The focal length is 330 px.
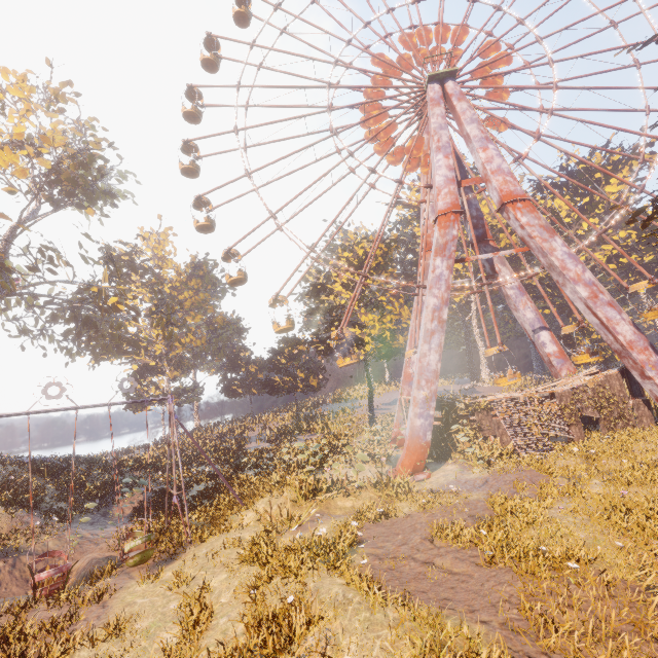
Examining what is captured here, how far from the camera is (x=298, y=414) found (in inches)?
1786

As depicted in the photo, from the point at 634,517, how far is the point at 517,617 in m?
6.77

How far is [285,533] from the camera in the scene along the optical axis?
11891 millimetres

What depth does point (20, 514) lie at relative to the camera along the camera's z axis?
16.1 metres

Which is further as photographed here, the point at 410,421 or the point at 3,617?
the point at 410,421

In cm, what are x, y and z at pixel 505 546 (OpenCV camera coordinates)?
(468, 577, 873)

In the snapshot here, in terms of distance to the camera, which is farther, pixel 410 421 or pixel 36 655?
pixel 410 421

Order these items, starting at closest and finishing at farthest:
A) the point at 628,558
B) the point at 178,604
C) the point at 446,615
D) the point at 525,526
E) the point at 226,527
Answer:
the point at 446,615, the point at 628,558, the point at 178,604, the point at 525,526, the point at 226,527

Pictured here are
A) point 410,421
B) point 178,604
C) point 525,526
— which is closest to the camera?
point 178,604

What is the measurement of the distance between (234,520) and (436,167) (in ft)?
80.1

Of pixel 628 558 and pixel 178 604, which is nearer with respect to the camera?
pixel 628 558

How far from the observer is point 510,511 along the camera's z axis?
36.6ft

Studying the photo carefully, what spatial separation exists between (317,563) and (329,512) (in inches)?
222

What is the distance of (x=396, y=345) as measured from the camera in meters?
33.7

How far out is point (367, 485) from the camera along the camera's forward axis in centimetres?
1652

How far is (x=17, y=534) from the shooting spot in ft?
49.2

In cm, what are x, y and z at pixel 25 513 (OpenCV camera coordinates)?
(-1505, 914, 1630)

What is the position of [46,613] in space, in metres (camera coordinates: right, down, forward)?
(-8.38, 8.44, 9.77)

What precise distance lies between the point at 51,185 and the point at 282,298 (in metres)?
22.1

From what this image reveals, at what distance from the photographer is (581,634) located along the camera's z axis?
6.20 meters

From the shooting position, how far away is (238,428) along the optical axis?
45.4 meters

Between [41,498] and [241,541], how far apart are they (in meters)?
14.1

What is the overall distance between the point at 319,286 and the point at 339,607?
29.7 m
